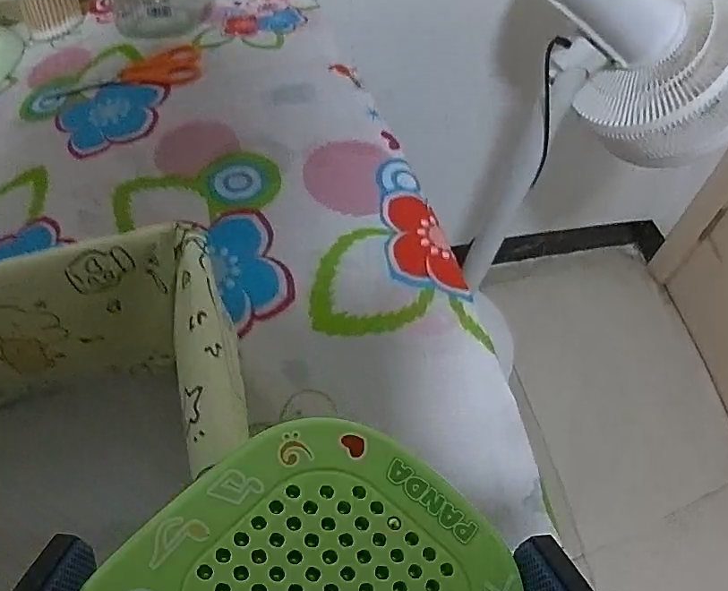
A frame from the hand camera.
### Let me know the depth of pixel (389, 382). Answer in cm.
25.4 cm

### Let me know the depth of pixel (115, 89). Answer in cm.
37.0 cm

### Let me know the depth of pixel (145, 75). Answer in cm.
37.7 cm

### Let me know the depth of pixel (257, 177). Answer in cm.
32.1 cm

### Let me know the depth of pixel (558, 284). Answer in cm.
122.5 cm

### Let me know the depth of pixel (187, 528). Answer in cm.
9.3 cm

